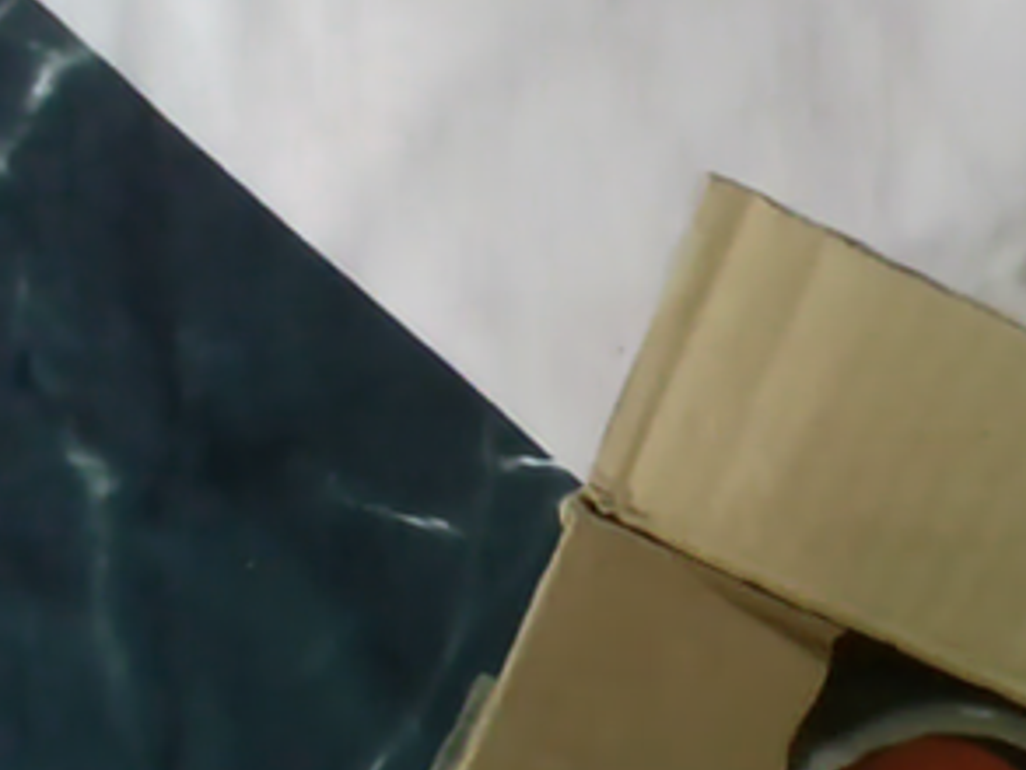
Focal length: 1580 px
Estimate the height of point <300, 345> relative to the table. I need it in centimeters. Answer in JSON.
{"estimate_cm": 0.0}
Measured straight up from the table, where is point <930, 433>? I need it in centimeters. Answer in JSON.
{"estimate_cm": 15.7}
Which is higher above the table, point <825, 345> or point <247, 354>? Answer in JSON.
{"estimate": "point <825, 345>"}
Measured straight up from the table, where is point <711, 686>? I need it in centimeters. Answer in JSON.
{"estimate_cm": 14.3}
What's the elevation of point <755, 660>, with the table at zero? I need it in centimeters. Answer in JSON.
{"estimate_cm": 14.3}
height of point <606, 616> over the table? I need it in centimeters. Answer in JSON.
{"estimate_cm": 14.2}
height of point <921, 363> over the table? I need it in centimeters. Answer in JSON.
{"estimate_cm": 16.1}
